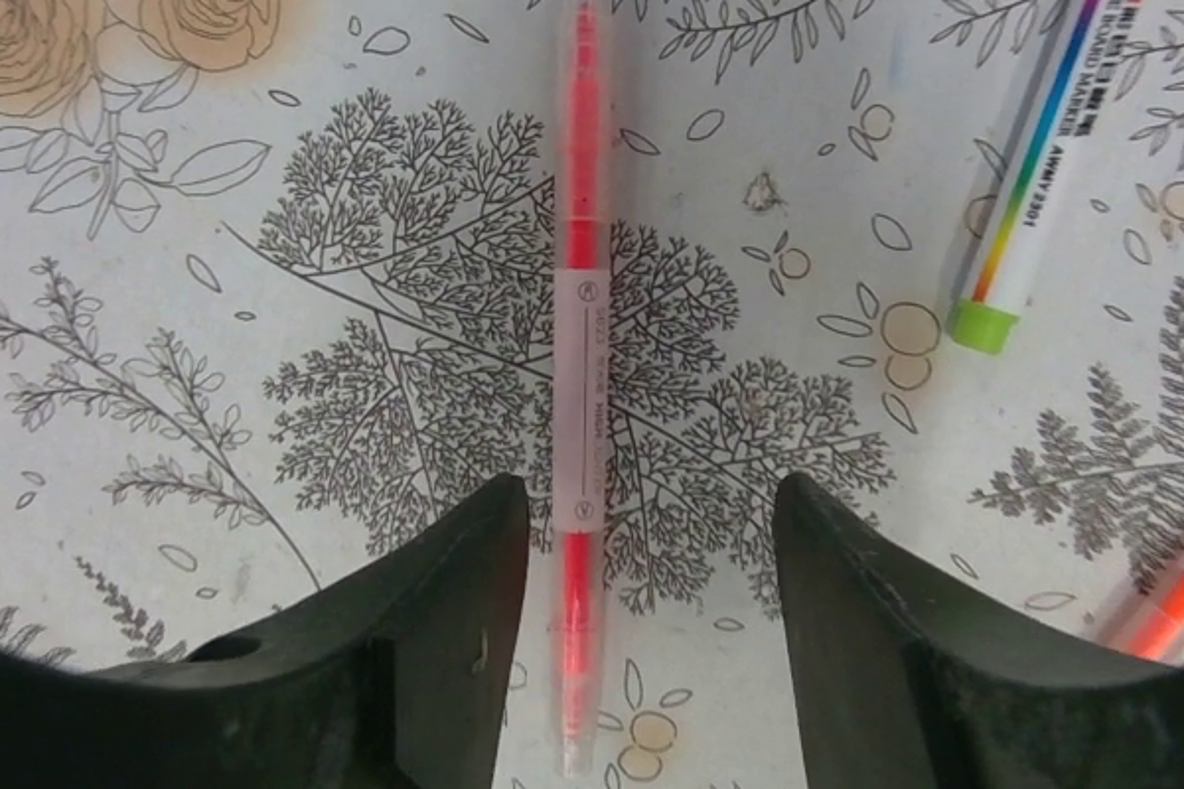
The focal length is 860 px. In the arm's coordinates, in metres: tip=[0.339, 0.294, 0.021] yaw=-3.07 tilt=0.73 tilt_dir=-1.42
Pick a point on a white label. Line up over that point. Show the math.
White label: at (579, 285)
Spot straight below the gripper: (655, 470)
Gap right in the picture ~ -0.013 m
Gap up in the picture ~ 0.036 m
Picture right, in the arm's axes = (cos(yaw), sin(yaw)) = (cos(-3.07), sin(-3.07)) = (-0.997, -0.072)
Picture up, in the arm's axes = (-sin(yaw), cos(yaw)) = (0.072, -0.997)
Move = gap right * picture right + gap up * picture up = -0.013 * (-0.997, -0.072) + 0.036 * (0.072, -0.997) = (0.016, -0.035) m
Target = tip + move = (0.339, 0.294) + (0.016, -0.035) = (0.355, 0.259) m
Length of the move = sqrt(0.016**2 + (-0.035)**2) = 0.038 m
Already lined up (within 0.02 m)? 0.038 >= 0.02, so no
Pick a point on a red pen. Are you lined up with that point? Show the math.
Red pen: at (585, 221)
Spot straight below the gripper: (655, 470)
Gap right in the picture ~ -0.013 m
Gap up in the picture ~ 0.047 m
Picture right, in the arm's axes = (cos(yaw), sin(yaw)) = (cos(-3.07), sin(-3.07)) = (-0.997, -0.072)
Picture up, in the arm's axes = (-sin(yaw), cos(yaw)) = (0.072, -0.997)
Move = gap right * picture right + gap up * picture up = -0.013 * (-0.997, -0.072) + 0.047 * (0.072, -0.997) = (0.016, -0.046) m
Target = tip + move = (0.339, 0.294) + (0.016, -0.046) = (0.355, 0.248) m
Length of the move = sqrt(0.016**2 + (-0.046)**2) = 0.049 m
Lined up (within 0.02 m)? 0.049 >= 0.02, so no
